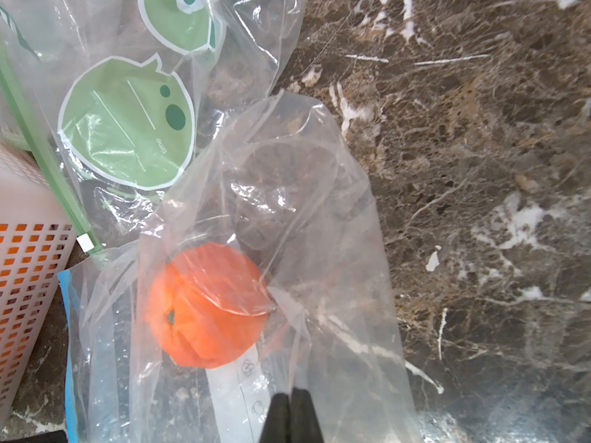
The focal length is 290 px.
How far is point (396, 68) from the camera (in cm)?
18.8
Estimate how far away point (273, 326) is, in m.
0.201
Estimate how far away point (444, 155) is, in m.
0.173
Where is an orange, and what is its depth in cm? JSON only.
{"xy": [207, 311], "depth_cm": 17.6}
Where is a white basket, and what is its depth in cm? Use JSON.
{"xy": [11, 238], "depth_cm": 23.6}
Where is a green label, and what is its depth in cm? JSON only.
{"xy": [126, 116], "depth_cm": 22.1}
